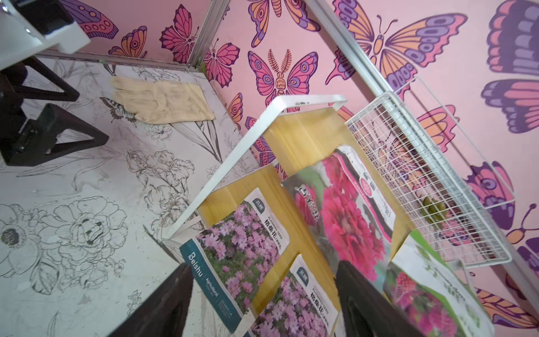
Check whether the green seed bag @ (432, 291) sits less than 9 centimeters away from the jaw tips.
Nope.
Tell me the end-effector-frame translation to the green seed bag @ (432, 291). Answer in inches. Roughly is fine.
Right 6 inches, down 4 inches, forward 2 inches.
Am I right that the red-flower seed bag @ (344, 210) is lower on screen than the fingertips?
Nope.
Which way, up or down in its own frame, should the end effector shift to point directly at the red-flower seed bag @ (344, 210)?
Down.
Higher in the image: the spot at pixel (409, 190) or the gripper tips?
The spot at pixel (409, 190).
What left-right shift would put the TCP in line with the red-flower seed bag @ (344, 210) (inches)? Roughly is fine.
Right 3 inches.
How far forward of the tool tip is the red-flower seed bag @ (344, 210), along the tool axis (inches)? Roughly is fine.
3 inches.
